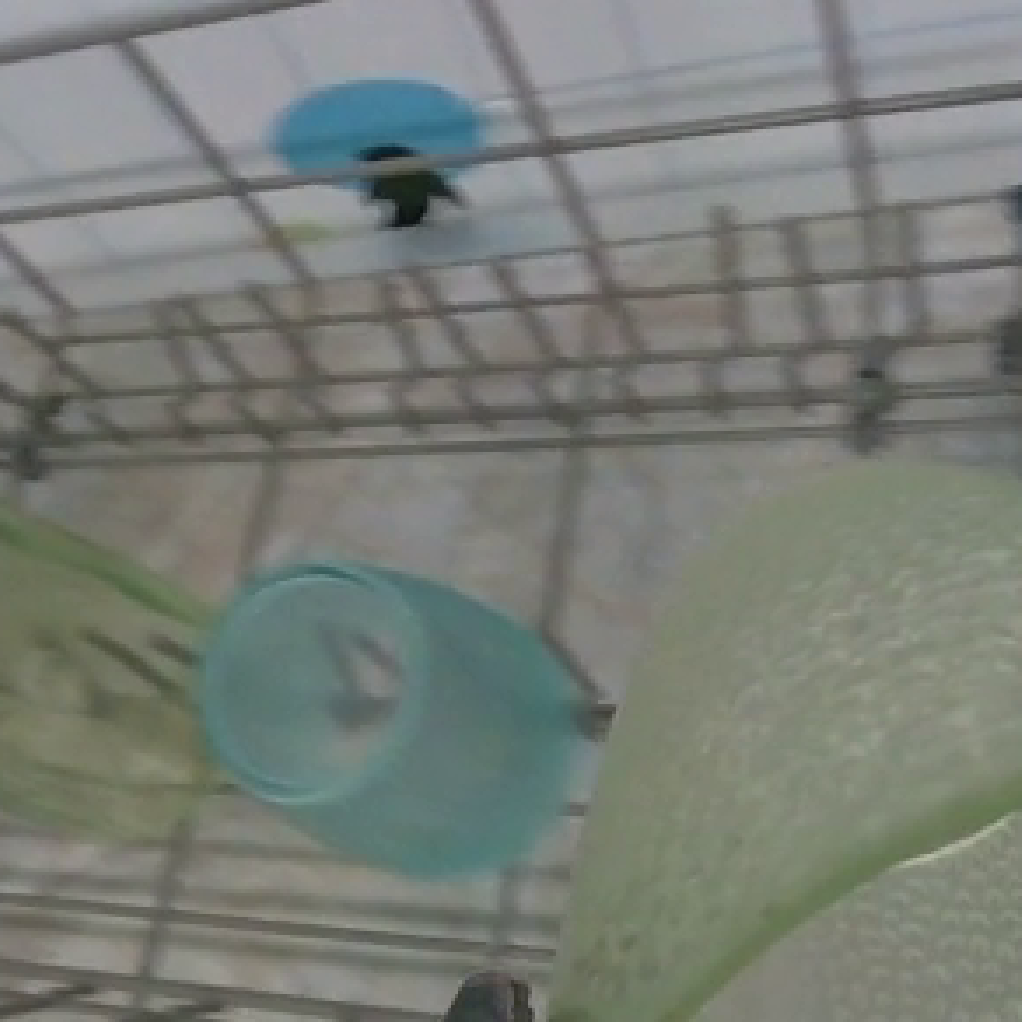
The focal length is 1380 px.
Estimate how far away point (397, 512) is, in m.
0.484
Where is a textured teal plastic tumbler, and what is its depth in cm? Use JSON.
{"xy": [379, 705], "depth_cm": 29.4}
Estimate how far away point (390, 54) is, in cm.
49.8
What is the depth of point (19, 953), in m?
0.455
